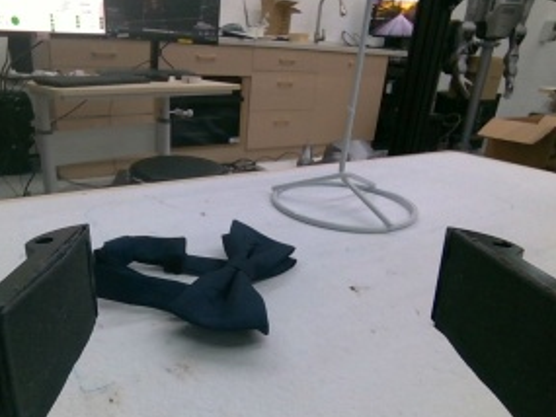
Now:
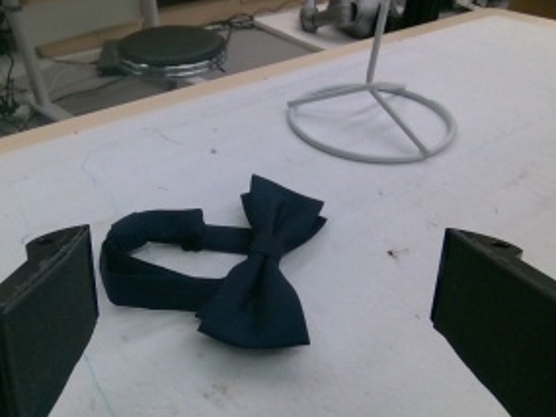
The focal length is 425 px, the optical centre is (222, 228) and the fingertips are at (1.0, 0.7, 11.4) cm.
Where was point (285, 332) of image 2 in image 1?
[249, 318]
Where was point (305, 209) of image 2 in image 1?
[277, 248]
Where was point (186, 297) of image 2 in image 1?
[162, 294]
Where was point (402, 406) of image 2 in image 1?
[353, 392]
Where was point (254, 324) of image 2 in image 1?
[222, 311]
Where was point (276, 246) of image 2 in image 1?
[247, 264]
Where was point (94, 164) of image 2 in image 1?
[96, 214]
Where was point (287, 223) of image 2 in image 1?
[260, 253]
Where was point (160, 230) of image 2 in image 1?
[146, 252]
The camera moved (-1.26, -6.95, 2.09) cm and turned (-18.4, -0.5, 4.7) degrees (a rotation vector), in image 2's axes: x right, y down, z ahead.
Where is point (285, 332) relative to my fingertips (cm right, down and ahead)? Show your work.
Same point in image 1: (249, 318)
Lens distortion: small
Without the rotation = (249, 318) rotated by (18.4, 0.5, -4.7) degrees = (254, 178)
Disparity in y = 178 - 332 = -154 px
Pixels from centre = 178 - 228 = -50 px
Depth = (focal length · move down - pixels from centre · move ahead) / disparity = (425 · (-6.95) - (-50) · 2.09) / (-154) = (-2953.75 - (-104.5)) / (-154) = -2849.25 / (-154) = 18.5 cm
Right of the camera = (x - centre x) · depth / focal length = (285 - 222) · 18.5 / 425 = 2.7 cm
Down from the camera = (y - centre y) · depth / focal length = (332 - 228) · 18.5 / 425 = 4.5 cm
Offset = (right, down, depth) - fingertips = (2.7, 4.5, 18.5) - (1.0, 0.7, 11.4) = (1.7, 3.8, 7.1) cm
Would closing now pinch that exact spot? no
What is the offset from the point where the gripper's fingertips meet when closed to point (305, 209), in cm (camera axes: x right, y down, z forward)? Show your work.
Same point in image 1: (277, 248)
Lens distortion: small
Without the rotation = (277, 248) rotated by (18.4, 0.5, -4.7) degrees = (279, 104)
Disparity in y = 104 - 209 = -105 px
Pixels from centre = 104 - 228 = -124 px
Depth = (focal length · move down - pixels from centre · move ahead) / disparity = (425 · (-6.95) - (-124) · 2.09) / (-105) = (-2953.75 - (-259.16)) / (-105) = -2694.59 / (-105) = 25.7 cm
Right of the camera = (x - centre x) · depth / focal length = (305 - 222) · 25.7 / 425 = 5.0 cm
Down from the camera = (y - centre y) · depth / focal length = (209 - 228) · 25.7 / 425 = -1.1 cm
Offset = (right, down, depth) - fingertips = (5.0, -1.1, 25.7) - (1.0, 0.7, 11.4) = (4.0, -1.8, 14.3) cm
Would closing now pinch that exact spot? no
